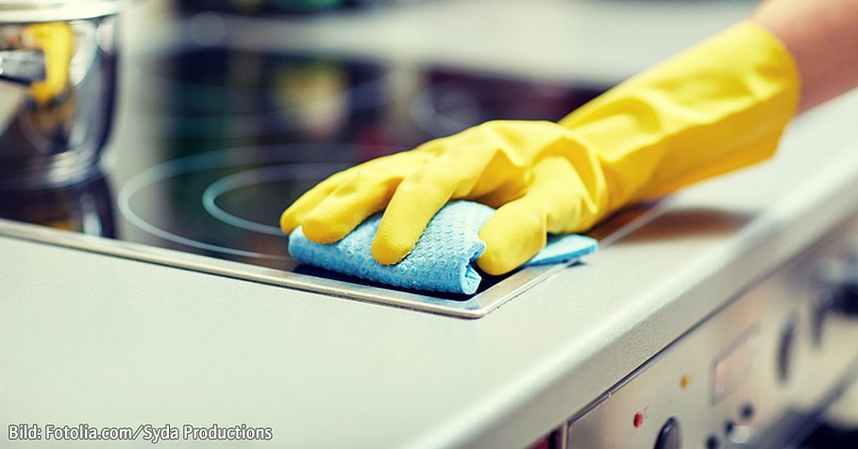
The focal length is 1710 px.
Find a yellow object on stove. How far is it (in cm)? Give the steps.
Pixel: (575, 155)
Edge pixels: (284, 230), (798, 87)
Size in the image = sqrt((798 - 284)**2 + (230 - 87)**2) = 534 px
Real size ~ 27.9 cm
Depth = focal length * real size / size in the image = 1710 * 27.9 / 534 = 89.3 cm
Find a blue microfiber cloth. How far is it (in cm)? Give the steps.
Pixel: (430, 252)
Edge pixels: (292, 255), (595, 246)
Size in the image = sqrt((595 - 292)**2 + (255 - 246)**2) = 303 px
Real size ~ 14.5 cm
Depth = focal length * real size / size in the image = 1710 * 14.5 / 303 = 81.8 cm
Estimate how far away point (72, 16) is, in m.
0.950
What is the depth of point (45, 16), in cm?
94.1
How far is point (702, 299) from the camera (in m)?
0.855
